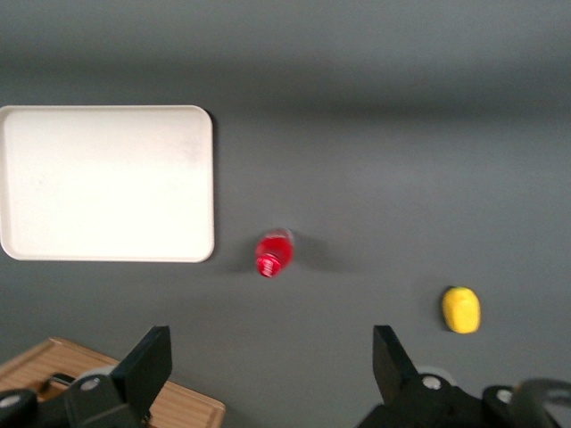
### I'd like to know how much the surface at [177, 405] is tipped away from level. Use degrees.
87

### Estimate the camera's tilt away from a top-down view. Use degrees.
5

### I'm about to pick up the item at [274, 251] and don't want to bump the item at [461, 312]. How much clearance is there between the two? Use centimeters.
27

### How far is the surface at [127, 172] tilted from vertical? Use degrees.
90

